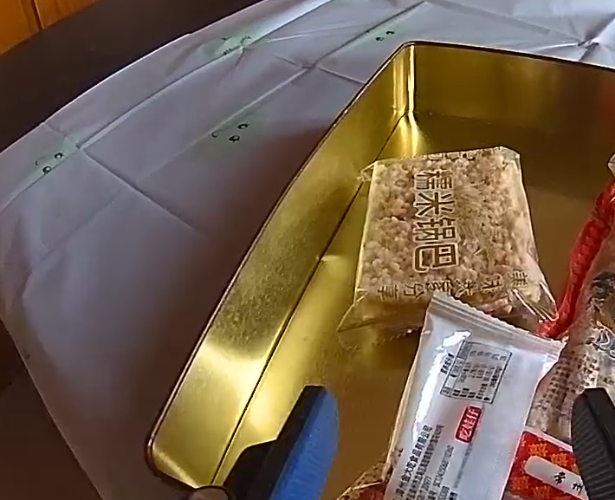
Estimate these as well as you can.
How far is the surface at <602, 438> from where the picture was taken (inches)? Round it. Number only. 3
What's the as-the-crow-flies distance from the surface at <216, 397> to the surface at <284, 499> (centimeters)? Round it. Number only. 10
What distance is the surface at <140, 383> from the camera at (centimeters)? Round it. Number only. 23
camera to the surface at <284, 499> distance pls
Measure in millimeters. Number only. 83
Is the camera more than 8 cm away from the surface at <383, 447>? Yes
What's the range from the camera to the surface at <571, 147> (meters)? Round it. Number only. 0.28
